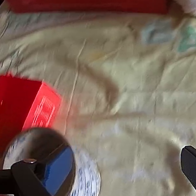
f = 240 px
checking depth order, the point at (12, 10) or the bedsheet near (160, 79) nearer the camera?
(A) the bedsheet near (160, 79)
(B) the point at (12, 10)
A
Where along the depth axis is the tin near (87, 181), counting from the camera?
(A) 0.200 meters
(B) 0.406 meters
A
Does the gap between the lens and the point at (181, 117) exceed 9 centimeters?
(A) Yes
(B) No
A
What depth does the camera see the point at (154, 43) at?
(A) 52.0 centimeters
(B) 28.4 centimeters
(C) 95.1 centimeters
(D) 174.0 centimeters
B
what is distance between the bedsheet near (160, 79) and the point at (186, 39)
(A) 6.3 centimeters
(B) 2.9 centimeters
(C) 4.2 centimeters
A
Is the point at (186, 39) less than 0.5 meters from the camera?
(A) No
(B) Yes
B
